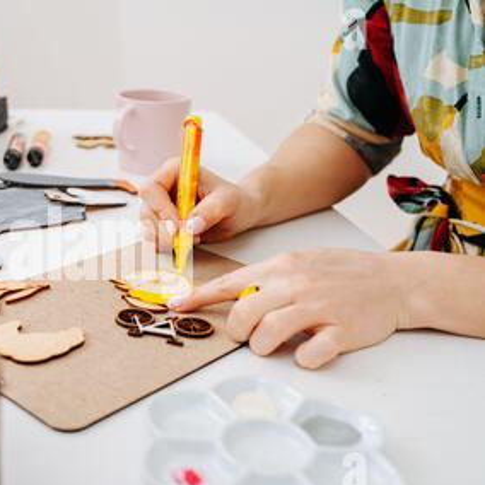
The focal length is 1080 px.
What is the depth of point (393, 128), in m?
1.132
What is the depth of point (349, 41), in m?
1.098
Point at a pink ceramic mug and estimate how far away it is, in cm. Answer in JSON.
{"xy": [149, 128], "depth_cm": 116.5}
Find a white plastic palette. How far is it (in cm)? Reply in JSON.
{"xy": [265, 453], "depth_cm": 68.2}
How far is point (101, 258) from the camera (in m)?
0.938
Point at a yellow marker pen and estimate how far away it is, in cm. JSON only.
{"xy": [186, 188], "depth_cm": 96.3}
